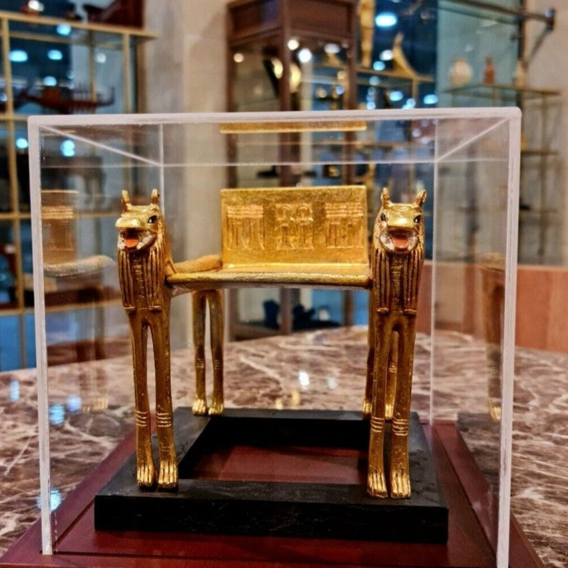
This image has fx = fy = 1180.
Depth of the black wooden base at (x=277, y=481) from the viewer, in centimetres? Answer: 51.8
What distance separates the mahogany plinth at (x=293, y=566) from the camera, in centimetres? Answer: 46.6
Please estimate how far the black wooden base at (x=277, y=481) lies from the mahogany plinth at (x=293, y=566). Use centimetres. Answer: 5.9
